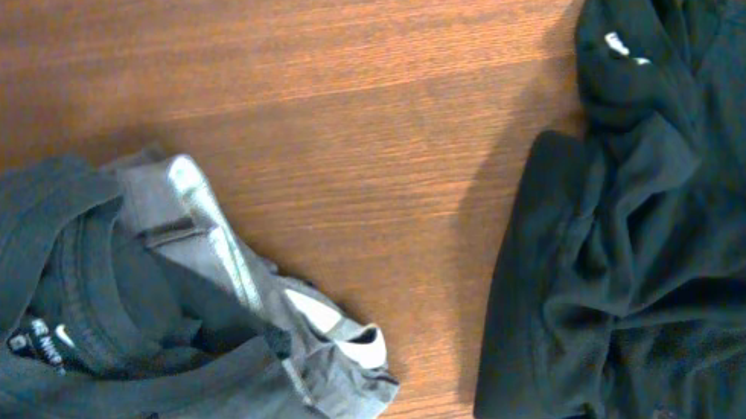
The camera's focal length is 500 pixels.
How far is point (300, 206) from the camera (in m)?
0.384
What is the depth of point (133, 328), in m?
0.269
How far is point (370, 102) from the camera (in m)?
0.381
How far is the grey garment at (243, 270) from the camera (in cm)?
35.5
